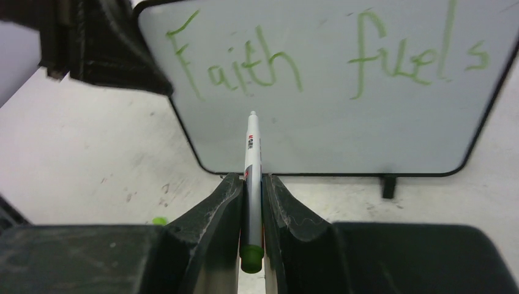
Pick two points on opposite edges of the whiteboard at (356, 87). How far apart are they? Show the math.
Actual span ≈ 27.8 cm
Opposite edges: (174, 87), (499, 87)
Span in the image = 499 - 174 = 325 px
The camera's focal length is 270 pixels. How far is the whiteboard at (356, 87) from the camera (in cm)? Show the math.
Distance from the camera = focal length × actual span / span in the image = 270 × 27.8 / 325 = 23.1 cm
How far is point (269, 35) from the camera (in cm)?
21.0
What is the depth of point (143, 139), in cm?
42.6
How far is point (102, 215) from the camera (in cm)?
38.3
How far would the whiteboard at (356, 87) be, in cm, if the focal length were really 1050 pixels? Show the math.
Distance from the camera = focal length × actual span / span in the image = 1050 × 27.8 / 325 = 89.8 cm
